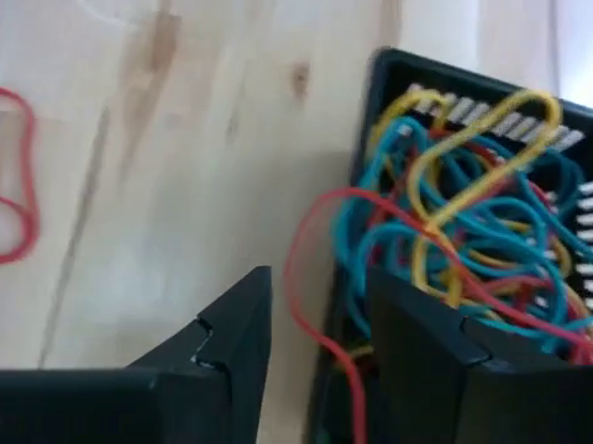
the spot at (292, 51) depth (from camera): 19.7 cm
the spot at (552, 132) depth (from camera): 15.4 cm
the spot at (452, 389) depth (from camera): 6.6 cm
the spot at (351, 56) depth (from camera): 20.3 cm
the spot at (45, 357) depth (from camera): 15.1 cm
